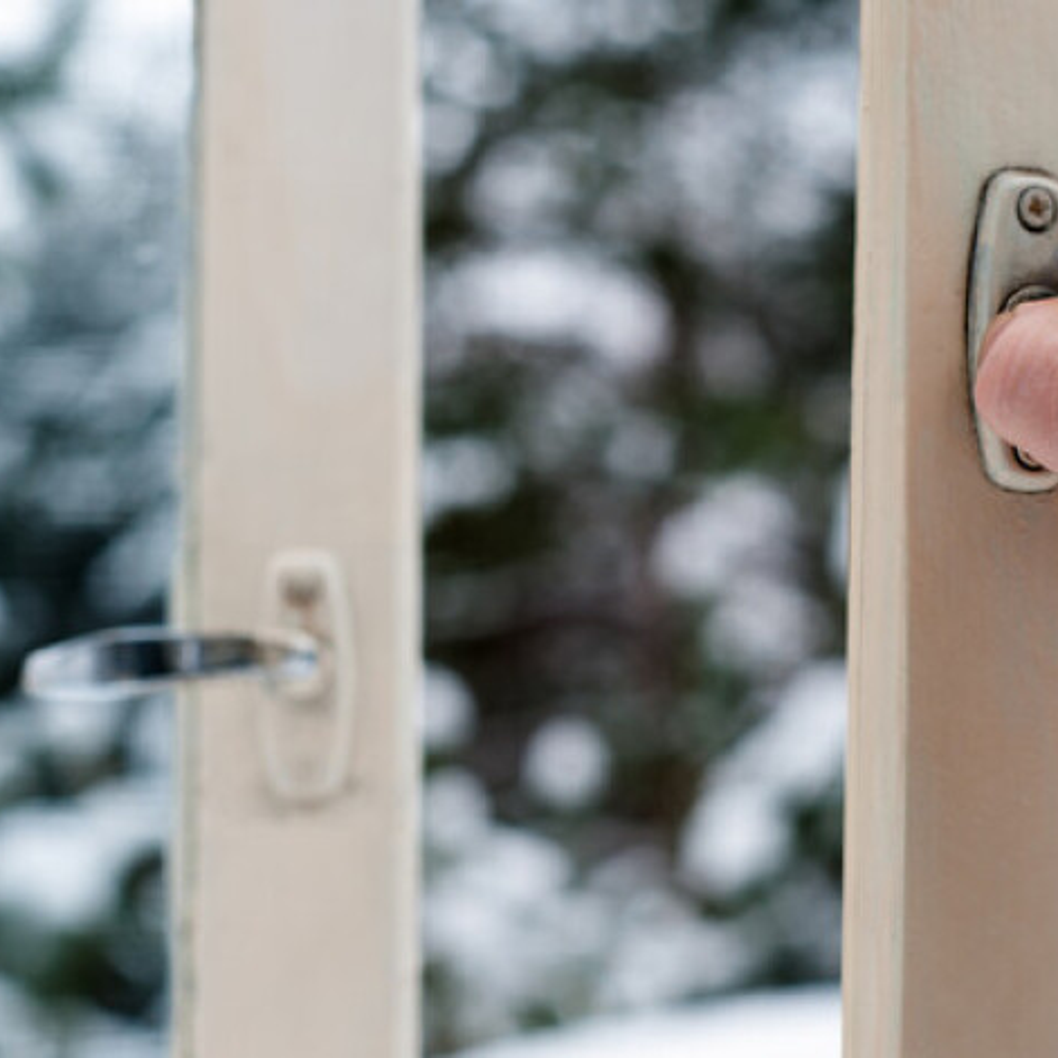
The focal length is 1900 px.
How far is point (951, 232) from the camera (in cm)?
39.5
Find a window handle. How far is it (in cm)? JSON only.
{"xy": [259, 657], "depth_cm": 59.8}
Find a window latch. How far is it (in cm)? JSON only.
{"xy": [1036, 275], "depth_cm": 40.1}
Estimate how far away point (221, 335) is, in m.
0.606
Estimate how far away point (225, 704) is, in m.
0.614
